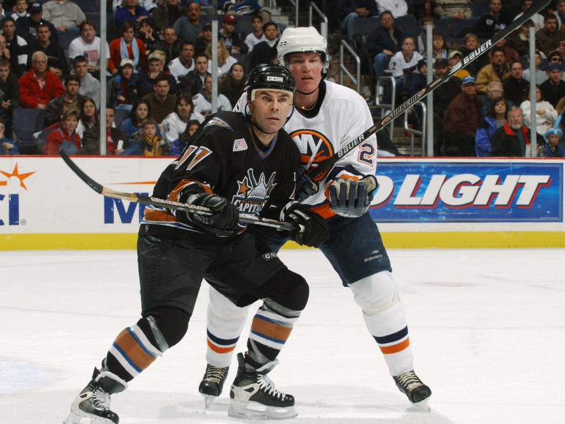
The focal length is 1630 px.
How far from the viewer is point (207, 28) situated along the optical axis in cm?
1537

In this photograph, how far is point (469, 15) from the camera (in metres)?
19.5

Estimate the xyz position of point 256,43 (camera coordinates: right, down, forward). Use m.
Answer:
(-0.26, -1.71, 16.56)

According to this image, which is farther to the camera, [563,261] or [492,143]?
[492,143]

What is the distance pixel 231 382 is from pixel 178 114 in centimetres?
859

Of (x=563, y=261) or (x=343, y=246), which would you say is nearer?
(x=343, y=246)

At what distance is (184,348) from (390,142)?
863 cm

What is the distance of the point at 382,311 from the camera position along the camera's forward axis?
5.13m

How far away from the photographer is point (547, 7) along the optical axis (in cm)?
1875

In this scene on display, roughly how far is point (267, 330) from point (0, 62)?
911cm

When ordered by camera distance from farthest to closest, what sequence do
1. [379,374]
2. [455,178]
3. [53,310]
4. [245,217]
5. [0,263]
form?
1. [455,178]
2. [0,263]
3. [53,310]
4. [379,374]
5. [245,217]

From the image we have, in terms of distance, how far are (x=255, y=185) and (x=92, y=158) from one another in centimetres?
897

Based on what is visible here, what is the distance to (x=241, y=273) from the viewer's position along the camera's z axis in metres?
4.86

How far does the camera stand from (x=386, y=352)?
5.15m

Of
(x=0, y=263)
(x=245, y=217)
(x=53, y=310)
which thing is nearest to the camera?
(x=245, y=217)

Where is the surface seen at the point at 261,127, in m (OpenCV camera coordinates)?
(-0.06, -0.24, 4.72)

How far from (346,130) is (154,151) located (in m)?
8.72

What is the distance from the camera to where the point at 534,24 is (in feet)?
60.3

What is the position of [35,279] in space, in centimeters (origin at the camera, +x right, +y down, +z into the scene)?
(-157, 43, 1035)

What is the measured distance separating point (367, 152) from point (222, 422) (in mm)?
1122

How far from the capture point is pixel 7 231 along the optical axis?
44.4 ft

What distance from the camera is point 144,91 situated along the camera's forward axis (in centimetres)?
1445

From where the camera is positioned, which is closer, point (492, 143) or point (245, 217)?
point (245, 217)
